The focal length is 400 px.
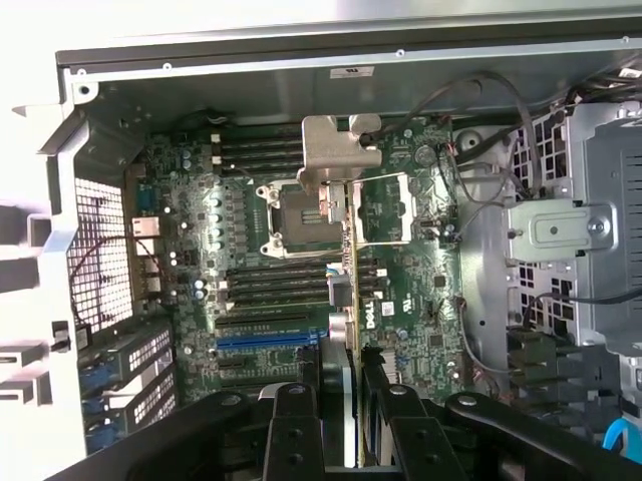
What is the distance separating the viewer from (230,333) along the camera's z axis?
381 millimetres

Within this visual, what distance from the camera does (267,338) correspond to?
0.381 meters

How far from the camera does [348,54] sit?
0.766 ft

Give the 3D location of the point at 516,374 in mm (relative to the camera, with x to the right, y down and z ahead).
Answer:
(167, 110, 334)

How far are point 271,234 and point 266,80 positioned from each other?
0.150 meters

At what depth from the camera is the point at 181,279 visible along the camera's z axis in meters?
0.377

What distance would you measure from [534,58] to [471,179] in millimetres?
158

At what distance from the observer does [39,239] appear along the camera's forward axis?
1.169 ft

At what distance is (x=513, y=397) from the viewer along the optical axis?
34.4 centimetres

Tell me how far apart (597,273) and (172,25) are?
1.157 ft

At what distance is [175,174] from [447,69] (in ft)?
0.839

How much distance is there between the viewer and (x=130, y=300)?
0.341m

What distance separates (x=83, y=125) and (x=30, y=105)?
2.8cm

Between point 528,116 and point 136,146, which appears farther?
point 136,146

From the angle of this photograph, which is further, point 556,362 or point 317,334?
point 317,334

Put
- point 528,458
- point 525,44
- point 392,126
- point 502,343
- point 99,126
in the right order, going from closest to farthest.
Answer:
point 528,458, point 525,44, point 99,126, point 392,126, point 502,343

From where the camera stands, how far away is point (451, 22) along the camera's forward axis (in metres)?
0.242

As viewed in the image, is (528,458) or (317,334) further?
(317,334)

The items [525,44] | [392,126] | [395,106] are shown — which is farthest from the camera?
[392,126]

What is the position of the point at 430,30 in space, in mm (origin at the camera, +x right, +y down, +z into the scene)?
(66, -127, 232)

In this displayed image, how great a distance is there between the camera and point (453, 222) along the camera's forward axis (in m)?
0.384

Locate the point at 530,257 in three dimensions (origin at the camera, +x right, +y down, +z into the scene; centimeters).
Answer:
(16.5, 0.9, 30.8)

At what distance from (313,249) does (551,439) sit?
30.4 cm
